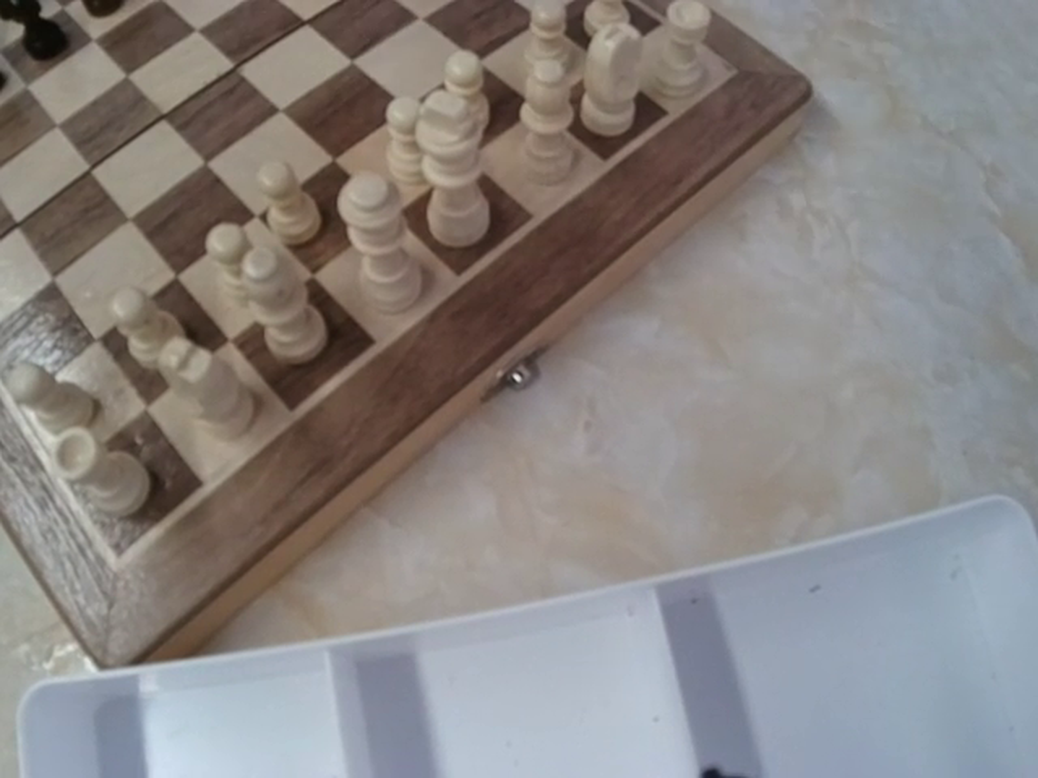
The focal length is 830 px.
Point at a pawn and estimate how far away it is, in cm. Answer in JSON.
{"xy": [294, 218], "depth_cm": 23.4}
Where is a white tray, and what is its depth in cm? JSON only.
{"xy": [870, 655], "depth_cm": 21.7}
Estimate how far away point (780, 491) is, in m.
0.237
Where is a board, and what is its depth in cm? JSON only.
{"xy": [138, 136], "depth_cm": 26.0}
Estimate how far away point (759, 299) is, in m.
0.262
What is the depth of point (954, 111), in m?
0.295
